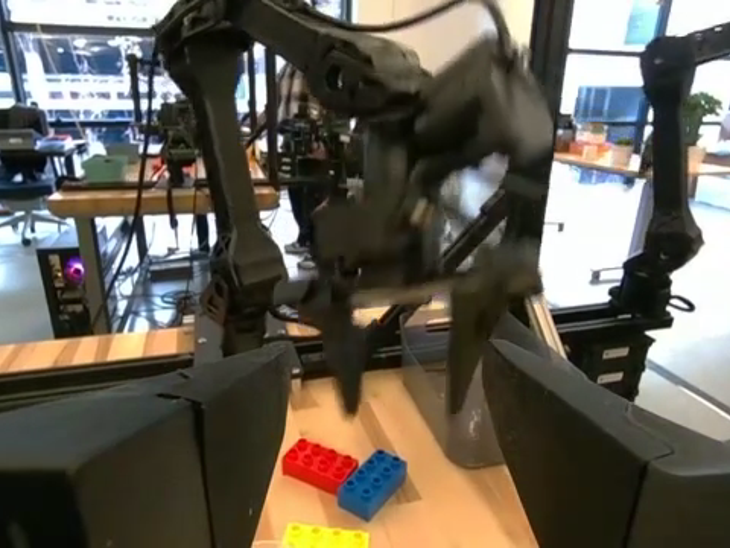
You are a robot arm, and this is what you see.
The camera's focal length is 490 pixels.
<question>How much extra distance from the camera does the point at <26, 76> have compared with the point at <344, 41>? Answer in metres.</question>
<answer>3.19 m.</answer>
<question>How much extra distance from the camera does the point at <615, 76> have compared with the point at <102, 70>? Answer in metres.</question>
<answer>0.86 m.</answer>
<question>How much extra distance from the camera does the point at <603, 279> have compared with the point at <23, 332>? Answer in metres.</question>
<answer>1.04 m.</answer>
